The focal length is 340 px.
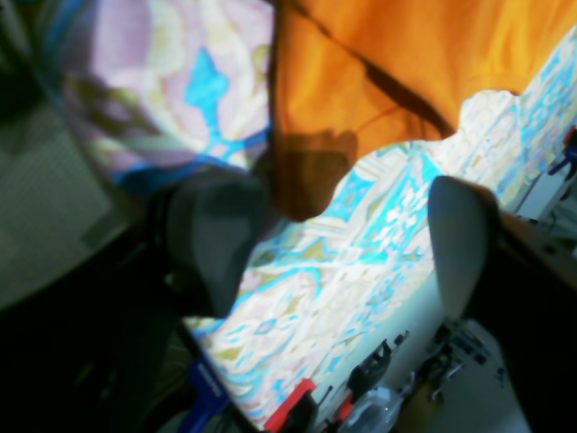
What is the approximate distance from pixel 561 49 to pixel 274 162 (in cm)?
31.8

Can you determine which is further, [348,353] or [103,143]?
[348,353]

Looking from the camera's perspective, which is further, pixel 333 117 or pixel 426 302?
pixel 426 302

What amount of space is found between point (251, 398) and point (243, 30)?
0.246 meters

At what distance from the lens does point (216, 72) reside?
0.313ft

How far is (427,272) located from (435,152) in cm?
25.3

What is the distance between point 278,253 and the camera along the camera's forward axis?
167 millimetres

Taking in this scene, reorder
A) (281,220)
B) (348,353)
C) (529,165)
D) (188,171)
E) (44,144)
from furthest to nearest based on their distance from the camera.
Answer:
(44,144)
(529,165)
(348,353)
(281,220)
(188,171)

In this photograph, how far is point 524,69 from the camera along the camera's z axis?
216mm

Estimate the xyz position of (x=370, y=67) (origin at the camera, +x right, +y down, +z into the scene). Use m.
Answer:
(0.030, -0.055, 0.123)

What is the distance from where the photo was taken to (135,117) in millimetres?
89

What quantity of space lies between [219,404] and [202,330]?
221mm

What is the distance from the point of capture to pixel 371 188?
0.637 ft

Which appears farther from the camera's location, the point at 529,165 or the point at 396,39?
the point at 529,165

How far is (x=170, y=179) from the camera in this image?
0.105m

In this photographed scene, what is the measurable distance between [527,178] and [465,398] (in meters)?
1.415

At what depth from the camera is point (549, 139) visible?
50.0 cm

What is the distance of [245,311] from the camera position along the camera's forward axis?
0.177m

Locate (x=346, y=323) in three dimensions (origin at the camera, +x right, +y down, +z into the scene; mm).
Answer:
(54, 100, 313)

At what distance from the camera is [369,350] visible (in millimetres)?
475

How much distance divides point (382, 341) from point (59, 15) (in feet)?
1.695

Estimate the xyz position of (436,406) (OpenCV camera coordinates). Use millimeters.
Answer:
(672, 865, 1473)

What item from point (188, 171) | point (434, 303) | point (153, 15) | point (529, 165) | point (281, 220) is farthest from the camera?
point (434, 303)
